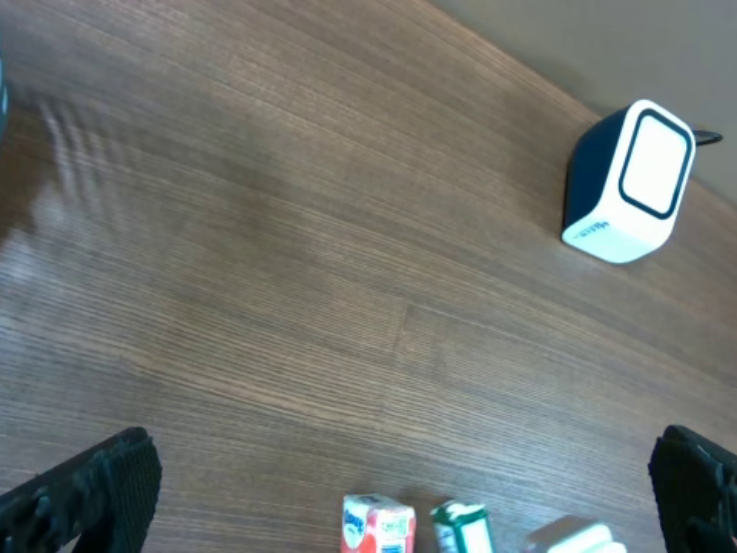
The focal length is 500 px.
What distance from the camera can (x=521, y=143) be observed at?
460 millimetres

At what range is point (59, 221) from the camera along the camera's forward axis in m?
0.296

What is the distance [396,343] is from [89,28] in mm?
287

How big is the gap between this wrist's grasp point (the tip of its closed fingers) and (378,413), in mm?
256

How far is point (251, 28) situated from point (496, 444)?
0.363m

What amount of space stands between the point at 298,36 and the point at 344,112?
6.8 centimetres

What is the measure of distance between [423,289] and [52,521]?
32.2 cm

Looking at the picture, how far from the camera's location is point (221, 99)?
35.2 cm

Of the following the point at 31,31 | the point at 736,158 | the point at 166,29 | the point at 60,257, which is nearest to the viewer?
the point at 60,257

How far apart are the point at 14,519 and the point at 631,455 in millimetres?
477

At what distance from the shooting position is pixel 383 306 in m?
0.365

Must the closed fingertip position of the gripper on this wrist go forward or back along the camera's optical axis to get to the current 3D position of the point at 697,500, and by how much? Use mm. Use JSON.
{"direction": "back", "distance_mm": 18}

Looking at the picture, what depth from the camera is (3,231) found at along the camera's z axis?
28.5 centimetres

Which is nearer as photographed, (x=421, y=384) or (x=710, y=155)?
(x=421, y=384)

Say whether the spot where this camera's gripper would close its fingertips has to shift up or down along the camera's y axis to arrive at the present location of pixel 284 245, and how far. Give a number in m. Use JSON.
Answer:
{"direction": "up", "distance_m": 0.055}

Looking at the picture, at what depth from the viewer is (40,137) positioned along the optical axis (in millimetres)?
303

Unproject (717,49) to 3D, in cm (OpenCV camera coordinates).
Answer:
(31.4, -20.4, 42.1)

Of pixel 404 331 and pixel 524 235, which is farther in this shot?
pixel 524 235

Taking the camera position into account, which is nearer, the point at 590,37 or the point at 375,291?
the point at 375,291

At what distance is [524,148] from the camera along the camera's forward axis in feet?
1.511

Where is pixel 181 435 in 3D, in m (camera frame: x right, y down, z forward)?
(-0.107, 0.092, 0.295)

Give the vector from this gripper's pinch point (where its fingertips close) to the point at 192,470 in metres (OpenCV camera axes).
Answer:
(-0.107, 0.077, 0.198)

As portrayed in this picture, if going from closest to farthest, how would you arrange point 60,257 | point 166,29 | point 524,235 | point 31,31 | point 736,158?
1. point 60,257
2. point 31,31
3. point 166,29
4. point 524,235
5. point 736,158

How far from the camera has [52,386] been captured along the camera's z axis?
277 millimetres

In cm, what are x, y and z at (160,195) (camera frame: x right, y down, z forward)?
(-12.9, -5.0, 32.1)

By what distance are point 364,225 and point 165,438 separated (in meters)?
0.191

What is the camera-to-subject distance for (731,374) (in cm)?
51.3
